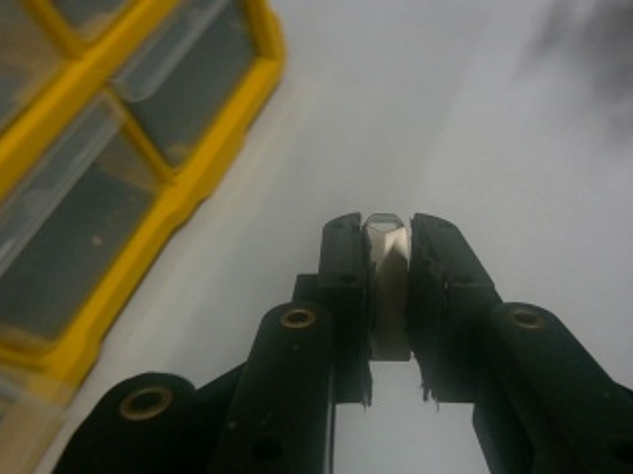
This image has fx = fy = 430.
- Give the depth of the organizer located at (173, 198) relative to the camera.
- 26.9 cm.
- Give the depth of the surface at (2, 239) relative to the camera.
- 17.8 cm.
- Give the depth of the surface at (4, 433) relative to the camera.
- 19.4 cm.
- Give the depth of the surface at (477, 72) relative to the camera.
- 31.9 cm.
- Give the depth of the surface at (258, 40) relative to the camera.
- 30.2 cm.
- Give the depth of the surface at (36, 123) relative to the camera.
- 17.8 cm.
